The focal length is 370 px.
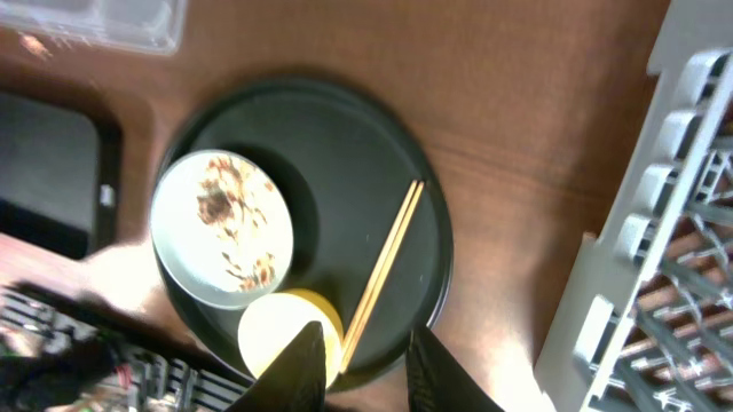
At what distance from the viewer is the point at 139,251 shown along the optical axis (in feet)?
1.620

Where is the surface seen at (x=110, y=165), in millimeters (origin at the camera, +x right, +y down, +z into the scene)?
(-315, -49, 460)

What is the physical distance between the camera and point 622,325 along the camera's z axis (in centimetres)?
27.0

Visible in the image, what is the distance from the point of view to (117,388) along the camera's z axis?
0.500 metres

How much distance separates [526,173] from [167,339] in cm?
50.0

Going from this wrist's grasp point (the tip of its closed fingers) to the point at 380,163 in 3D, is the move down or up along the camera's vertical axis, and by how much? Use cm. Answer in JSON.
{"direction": "up", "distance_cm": 7.9}

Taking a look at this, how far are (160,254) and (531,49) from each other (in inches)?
18.50

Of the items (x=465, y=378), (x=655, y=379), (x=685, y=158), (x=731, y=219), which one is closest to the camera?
(x=465, y=378)

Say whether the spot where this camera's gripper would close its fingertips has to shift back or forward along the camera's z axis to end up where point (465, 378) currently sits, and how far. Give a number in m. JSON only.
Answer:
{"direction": "back", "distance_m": 0.029}

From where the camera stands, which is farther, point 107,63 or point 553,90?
point 107,63

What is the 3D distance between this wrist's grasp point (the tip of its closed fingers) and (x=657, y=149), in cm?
29.4

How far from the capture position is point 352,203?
1.335 feet

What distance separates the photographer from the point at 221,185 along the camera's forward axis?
0.430 meters

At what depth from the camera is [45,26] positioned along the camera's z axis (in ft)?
1.541

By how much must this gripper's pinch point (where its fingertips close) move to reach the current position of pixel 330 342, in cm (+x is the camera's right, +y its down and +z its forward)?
(-3.4, 11.1, 29.6)

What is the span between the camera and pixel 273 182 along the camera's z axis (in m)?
0.417

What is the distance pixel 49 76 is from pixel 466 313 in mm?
604

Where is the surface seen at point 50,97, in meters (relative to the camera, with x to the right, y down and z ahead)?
(-0.416, -0.143, 0.490)

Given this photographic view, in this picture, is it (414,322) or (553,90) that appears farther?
(414,322)

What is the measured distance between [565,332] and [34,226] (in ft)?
2.242

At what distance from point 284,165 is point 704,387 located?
0.464 m

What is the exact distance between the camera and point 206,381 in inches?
19.03

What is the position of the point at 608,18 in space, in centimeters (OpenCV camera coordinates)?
(21.8, -16.5, 32.7)

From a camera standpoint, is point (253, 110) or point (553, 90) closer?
point (553, 90)

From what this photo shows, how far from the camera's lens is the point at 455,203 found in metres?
0.383

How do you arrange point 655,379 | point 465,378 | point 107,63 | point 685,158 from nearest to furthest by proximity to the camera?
point 465,378, point 685,158, point 655,379, point 107,63

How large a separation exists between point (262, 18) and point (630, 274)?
42.1cm
